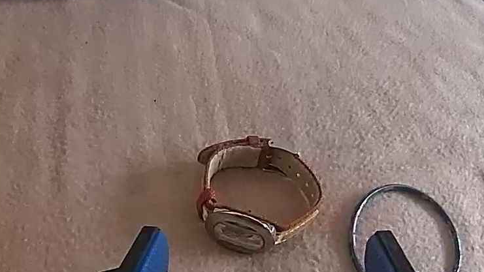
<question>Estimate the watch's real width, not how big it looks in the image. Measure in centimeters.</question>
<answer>About 6 cm across.</answer>
